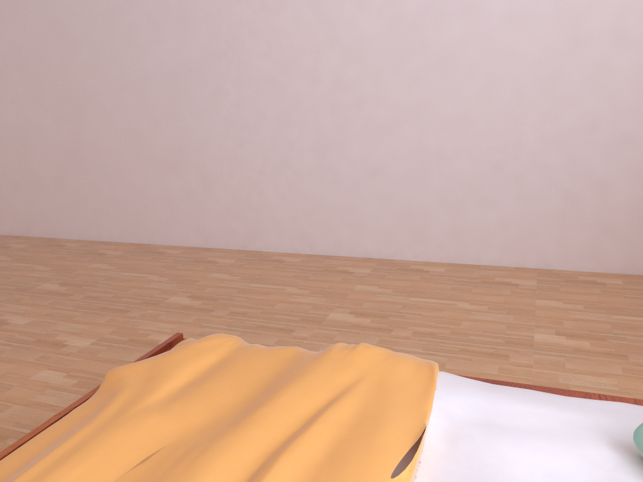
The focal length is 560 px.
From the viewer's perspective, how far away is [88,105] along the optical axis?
11.8 ft

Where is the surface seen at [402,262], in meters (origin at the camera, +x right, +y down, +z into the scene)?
(0.44, 0.12, 3.05)

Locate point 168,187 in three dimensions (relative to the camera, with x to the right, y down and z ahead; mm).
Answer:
(-968, -340, 3524)

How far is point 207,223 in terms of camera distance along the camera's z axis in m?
3.49

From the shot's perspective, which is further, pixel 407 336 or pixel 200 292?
pixel 200 292

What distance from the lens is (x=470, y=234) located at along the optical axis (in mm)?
2910

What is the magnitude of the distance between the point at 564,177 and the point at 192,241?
2.21 m

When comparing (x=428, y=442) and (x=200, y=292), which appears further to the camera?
(x=200, y=292)

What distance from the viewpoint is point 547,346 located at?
78.0 inches

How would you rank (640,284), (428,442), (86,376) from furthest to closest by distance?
1. (640,284)
2. (86,376)
3. (428,442)

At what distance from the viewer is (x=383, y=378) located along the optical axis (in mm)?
1150

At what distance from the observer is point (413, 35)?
276 cm

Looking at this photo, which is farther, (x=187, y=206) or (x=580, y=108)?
(x=187, y=206)

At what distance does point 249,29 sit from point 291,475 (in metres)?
2.70

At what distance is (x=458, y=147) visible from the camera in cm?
282

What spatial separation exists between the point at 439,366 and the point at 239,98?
78.9 inches

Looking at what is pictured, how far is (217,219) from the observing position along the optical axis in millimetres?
3452

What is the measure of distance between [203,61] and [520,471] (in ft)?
9.49

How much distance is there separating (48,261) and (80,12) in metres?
1.54

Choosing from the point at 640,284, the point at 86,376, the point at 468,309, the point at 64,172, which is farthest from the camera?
the point at 64,172

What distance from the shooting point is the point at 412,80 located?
2818mm

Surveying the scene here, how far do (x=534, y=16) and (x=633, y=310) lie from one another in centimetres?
137

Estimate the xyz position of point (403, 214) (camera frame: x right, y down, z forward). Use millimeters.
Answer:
(443, -141, 3013)
